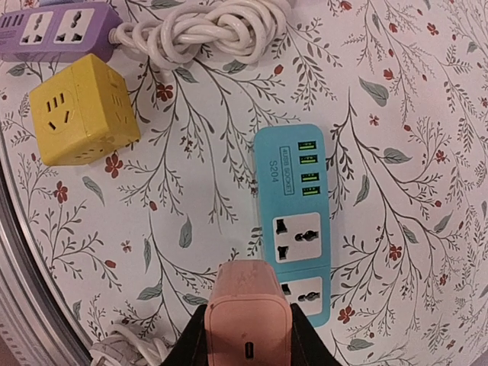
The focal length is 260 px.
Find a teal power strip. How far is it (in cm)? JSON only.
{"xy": [290, 152], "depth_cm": 17.3}
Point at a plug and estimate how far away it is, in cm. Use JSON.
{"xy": [84, 117], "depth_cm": 13.7}
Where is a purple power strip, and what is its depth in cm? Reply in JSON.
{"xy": [69, 32], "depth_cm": 15.9}
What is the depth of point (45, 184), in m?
0.196
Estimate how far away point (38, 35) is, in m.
0.157
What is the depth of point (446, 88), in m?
0.205
